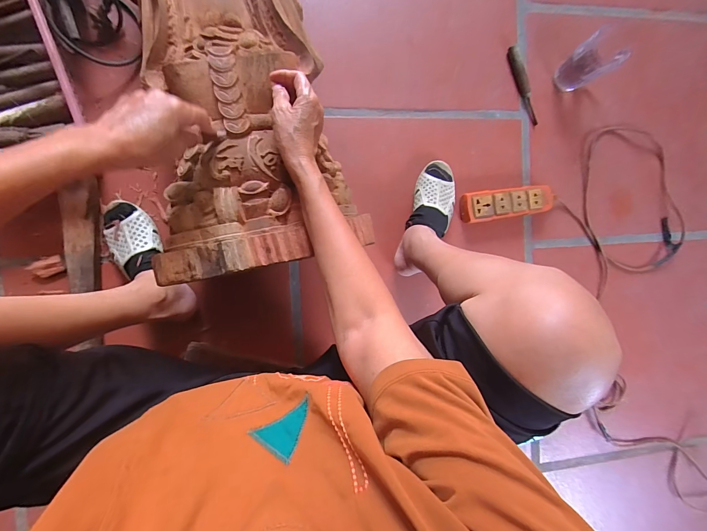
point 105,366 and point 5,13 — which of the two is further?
point 5,13

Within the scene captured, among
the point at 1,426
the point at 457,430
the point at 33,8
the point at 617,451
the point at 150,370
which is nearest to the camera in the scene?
the point at 457,430

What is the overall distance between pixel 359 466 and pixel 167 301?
1.463 feet

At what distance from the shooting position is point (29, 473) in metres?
0.296

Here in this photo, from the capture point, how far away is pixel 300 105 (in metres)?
0.406

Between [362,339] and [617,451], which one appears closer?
[362,339]

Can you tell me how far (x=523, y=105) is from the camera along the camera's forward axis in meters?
0.714

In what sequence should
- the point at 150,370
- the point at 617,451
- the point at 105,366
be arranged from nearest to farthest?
the point at 105,366 → the point at 150,370 → the point at 617,451

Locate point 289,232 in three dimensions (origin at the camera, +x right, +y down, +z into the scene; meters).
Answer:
(-0.085, -0.044, 0.434)

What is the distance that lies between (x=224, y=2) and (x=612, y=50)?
72.3 centimetres

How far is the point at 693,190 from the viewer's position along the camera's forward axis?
78.4 centimetres

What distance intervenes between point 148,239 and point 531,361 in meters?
0.602

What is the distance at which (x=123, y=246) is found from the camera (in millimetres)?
565

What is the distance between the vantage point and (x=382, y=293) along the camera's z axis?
1.123ft

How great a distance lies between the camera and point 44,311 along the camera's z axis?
1.176 ft

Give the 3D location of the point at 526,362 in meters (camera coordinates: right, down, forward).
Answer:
(0.126, 0.071, 0.236)

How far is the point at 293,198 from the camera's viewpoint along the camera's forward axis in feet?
1.476

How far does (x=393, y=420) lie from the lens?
0.799ft

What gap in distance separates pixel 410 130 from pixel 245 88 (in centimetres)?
33.8

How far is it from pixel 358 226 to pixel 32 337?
0.388 meters

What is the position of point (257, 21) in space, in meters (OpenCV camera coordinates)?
(-0.147, -0.370, 0.493)

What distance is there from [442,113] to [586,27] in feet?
1.054

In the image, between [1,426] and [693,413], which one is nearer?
[1,426]
